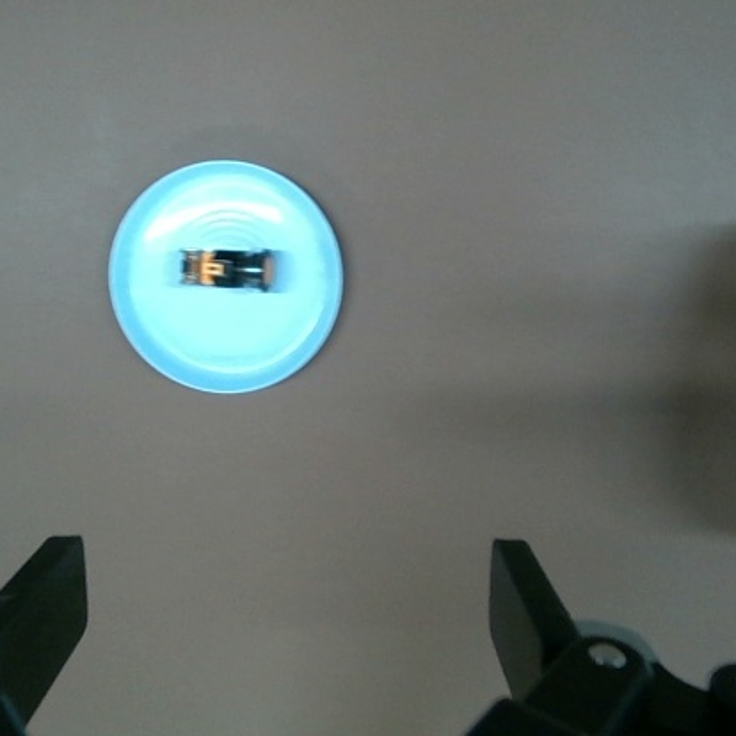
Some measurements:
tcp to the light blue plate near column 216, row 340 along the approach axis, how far 16.0 inches
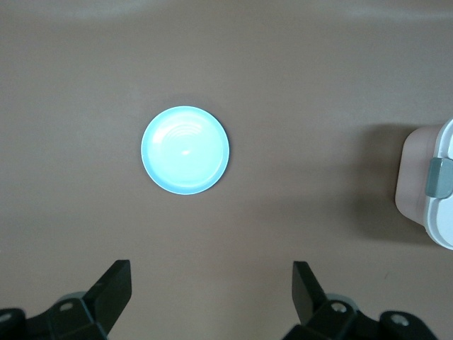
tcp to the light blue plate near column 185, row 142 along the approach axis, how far 16.9 inches
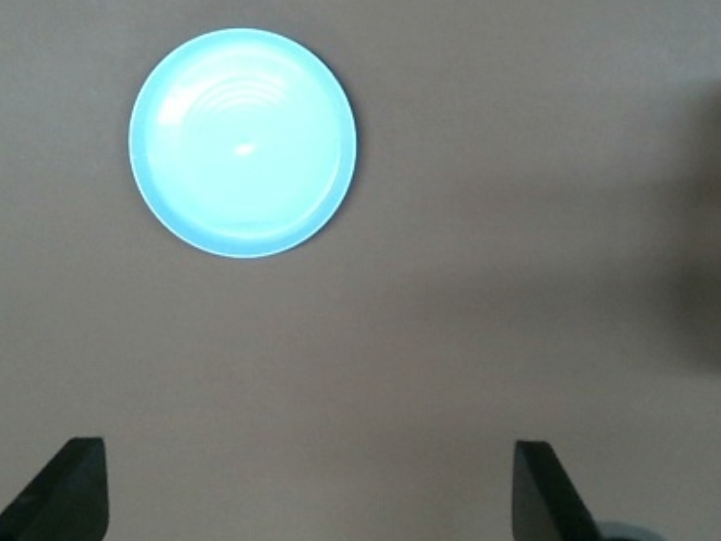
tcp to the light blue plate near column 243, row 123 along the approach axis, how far 16.4 inches
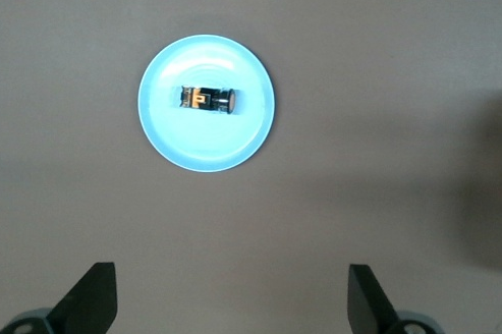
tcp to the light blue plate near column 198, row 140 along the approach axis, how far 15.5 inches
